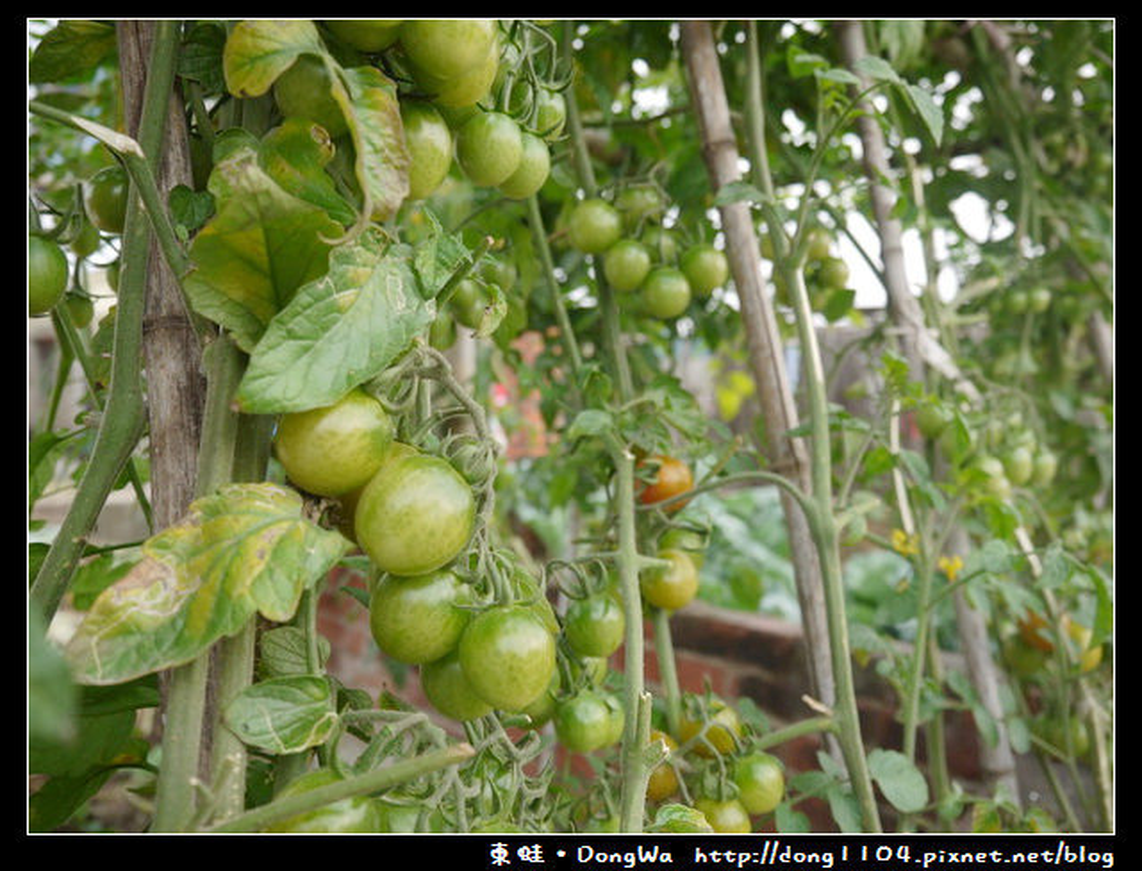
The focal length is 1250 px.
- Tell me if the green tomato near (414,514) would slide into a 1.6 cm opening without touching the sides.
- No
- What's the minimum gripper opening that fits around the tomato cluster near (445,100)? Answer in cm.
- About 7.0 cm
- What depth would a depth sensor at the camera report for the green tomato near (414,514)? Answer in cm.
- About 30.4 cm
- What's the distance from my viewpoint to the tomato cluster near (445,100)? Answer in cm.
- About 32.9 cm
